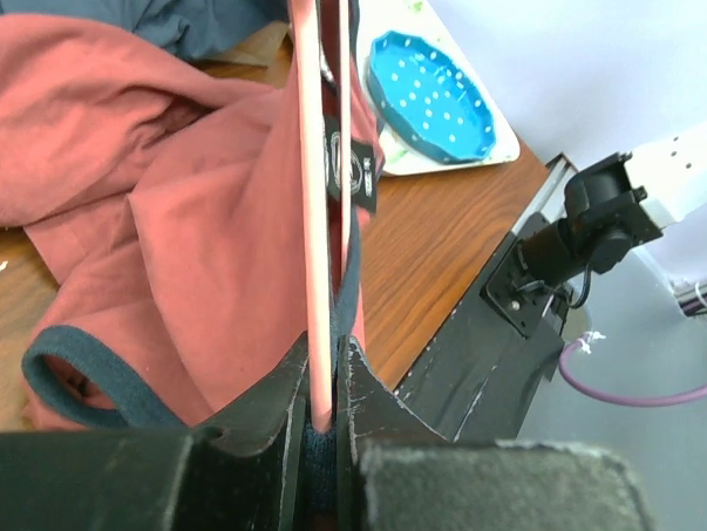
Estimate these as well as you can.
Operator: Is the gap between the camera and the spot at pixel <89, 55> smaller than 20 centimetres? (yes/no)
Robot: no
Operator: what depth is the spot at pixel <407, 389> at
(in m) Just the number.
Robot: 0.364
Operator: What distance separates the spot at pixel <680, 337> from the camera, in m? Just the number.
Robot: 0.647
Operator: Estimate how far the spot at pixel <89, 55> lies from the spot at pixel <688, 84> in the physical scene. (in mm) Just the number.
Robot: 697
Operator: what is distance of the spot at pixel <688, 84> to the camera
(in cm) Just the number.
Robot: 59.9
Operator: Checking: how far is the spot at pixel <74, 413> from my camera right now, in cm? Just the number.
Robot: 22.6
